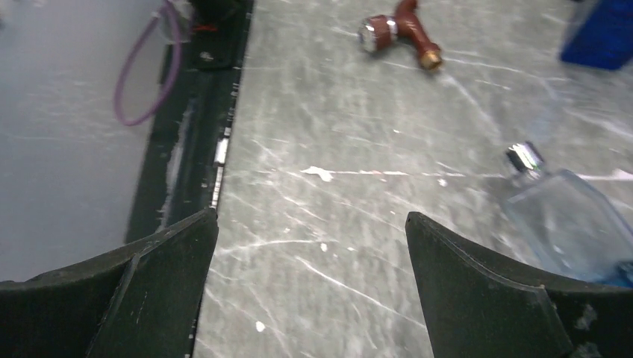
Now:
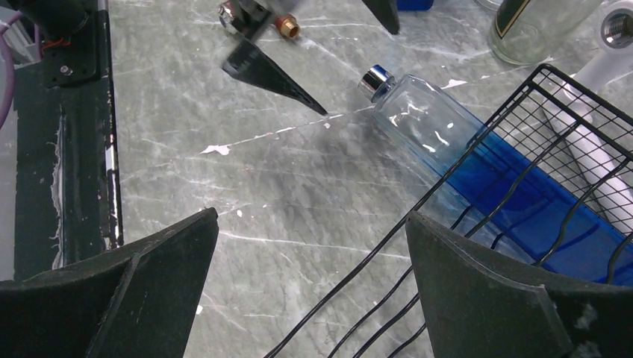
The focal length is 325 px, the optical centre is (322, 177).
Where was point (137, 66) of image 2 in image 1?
[267, 64]
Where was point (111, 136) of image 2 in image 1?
[227, 129]
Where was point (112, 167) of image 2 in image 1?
[220, 160]
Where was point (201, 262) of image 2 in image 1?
on the gripper
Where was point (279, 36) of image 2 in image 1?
[417, 64]
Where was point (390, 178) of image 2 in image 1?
hidden
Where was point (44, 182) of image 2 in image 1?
[164, 157]
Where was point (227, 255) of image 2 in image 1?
[299, 285]
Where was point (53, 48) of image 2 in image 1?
[201, 32]
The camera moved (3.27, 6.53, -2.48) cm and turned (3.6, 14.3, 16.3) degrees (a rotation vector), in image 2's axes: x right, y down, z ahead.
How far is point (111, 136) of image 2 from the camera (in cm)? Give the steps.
Same point in image 1: (227, 129)
Lens distortion: small
Corrected for the turn = (227, 129) rotated by (-3.6, -14.3, -16.3) degrees = (123, 189)
Shift in y = 189 − 136 = 53 px
Pixels from centre = 189 − 177 = 12 px
Depth = (focal length × move down − pixels from centre × move ahead) / shift = (325 × 6.53 − 12 × (-2.48)) / 53 = (2122.25 − (-29.76)) / 53 = 2152.01 / 53 = 40.6 cm
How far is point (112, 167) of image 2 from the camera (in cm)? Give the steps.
Same point in image 1: (220, 160)
Lens distortion: small
Corrected for the turn = (220, 160) rotated by (-3.6, -14.3, -16.3) degrees = (124, 225)
Shift in y = 225 − 167 = 58 px
Pixels from centre = 225 − 177 = 48 px
Depth = (focal length × move down − pixels from centre × move ahead) / shift = (325 × 6.53 − 48 × (-2.48)) / 58 = (2122.25 − (-119.04)) / 58 = 2241.29 / 58 = 38.6 cm
